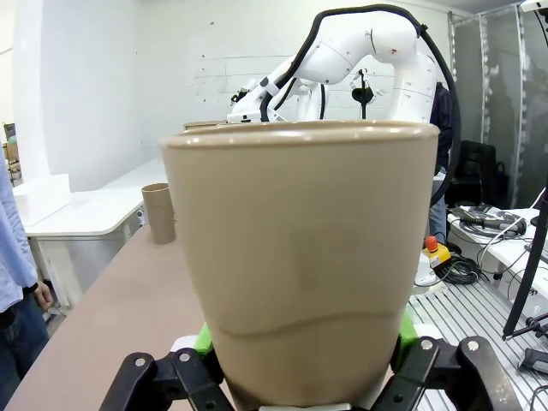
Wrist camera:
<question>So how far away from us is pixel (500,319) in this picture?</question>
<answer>62.7 cm</answer>
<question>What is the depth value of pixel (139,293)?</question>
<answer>61.0 cm</answer>
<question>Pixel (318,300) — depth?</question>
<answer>7.4 cm</answer>
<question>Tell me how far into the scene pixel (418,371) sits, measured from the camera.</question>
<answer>8.3 cm</answer>
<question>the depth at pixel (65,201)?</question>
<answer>127.7 cm</answer>
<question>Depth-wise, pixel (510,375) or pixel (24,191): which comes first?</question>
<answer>Pixel (510,375)</answer>
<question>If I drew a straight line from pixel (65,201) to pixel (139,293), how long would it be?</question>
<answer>101.3 cm</answer>
